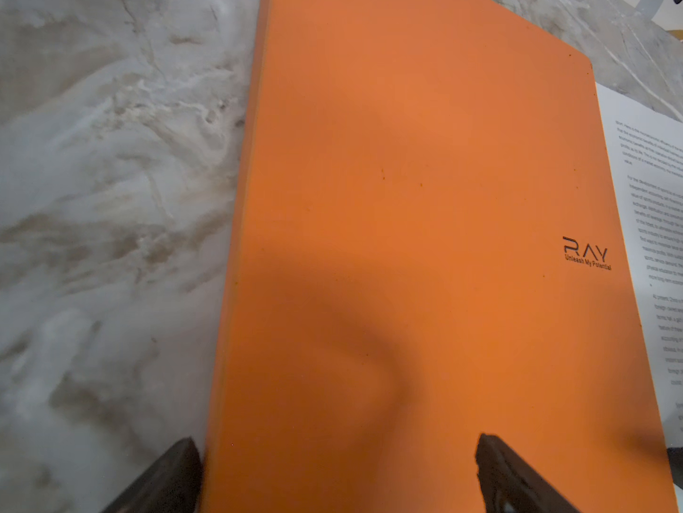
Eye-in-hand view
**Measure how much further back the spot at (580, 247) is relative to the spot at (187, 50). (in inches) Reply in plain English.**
By about 1.7 inches.

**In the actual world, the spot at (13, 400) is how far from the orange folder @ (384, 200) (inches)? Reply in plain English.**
Straight line: 5.2 inches.

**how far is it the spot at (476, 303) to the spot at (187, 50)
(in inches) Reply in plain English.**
roughly 6.1 inches

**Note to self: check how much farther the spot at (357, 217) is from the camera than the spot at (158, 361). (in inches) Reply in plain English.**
1.1 inches, approximately.

